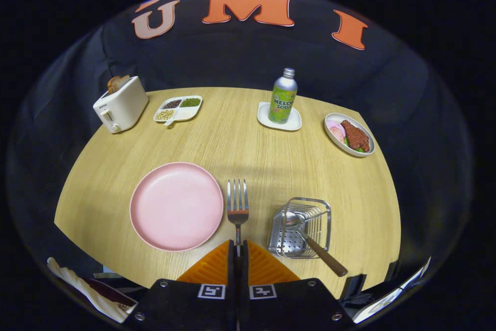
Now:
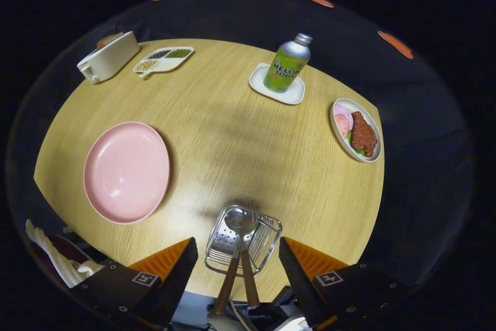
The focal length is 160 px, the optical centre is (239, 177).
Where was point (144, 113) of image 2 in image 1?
[181, 157]
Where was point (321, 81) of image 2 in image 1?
[308, 105]
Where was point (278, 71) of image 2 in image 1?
[279, 105]
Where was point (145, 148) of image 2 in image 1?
[192, 183]
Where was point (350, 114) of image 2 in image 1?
[340, 124]
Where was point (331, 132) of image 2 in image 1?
[331, 143]
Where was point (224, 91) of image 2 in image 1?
[242, 131]
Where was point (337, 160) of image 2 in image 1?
[344, 162]
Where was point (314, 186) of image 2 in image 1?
[336, 186]
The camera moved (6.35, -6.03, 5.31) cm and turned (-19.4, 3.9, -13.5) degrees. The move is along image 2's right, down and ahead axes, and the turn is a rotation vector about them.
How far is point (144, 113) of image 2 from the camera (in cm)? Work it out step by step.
In image 1: (181, 157)
Lens distortion: too large to triangulate
Depth by eye ≈ 26.7 cm
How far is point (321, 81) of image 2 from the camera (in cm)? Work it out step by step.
In image 1: (308, 105)
Lens distortion: too large to triangulate
Depth by eye ≈ 33.9 cm
